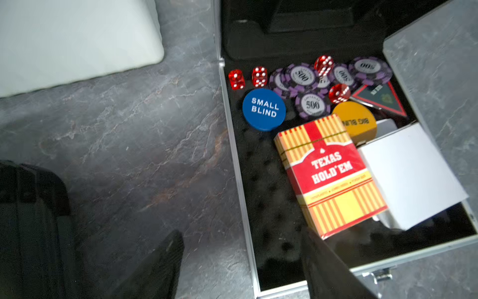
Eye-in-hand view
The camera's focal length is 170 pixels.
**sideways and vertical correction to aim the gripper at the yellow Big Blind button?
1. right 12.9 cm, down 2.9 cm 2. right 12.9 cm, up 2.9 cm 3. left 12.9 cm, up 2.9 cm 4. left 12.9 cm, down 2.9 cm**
2. right 12.9 cm, up 2.9 cm

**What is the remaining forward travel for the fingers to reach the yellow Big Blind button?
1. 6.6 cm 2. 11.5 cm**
2. 11.5 cm

